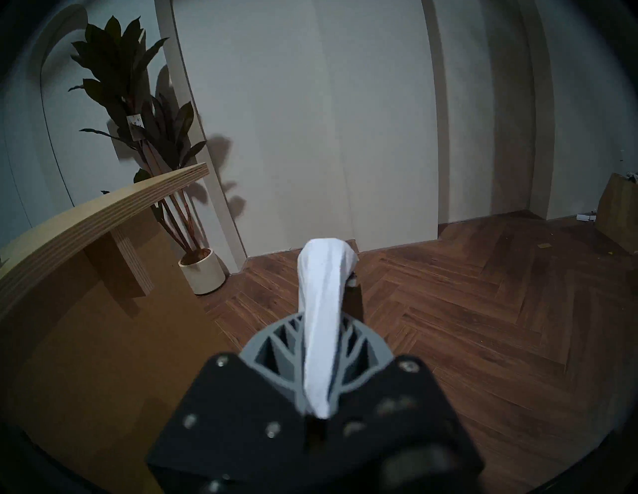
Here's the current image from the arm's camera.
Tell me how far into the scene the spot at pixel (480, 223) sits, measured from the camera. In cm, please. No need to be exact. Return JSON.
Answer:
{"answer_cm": 149}
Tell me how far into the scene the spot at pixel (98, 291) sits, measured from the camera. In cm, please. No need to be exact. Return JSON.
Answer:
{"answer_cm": 22}
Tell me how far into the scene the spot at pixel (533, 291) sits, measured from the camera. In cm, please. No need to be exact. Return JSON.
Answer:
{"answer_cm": 90}
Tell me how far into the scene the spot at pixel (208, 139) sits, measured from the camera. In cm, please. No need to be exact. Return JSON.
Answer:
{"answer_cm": 140}
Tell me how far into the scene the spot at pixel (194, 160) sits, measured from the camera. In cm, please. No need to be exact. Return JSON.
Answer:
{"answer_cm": 128}
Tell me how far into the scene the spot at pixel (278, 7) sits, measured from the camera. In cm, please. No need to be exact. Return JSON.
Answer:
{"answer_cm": 107}
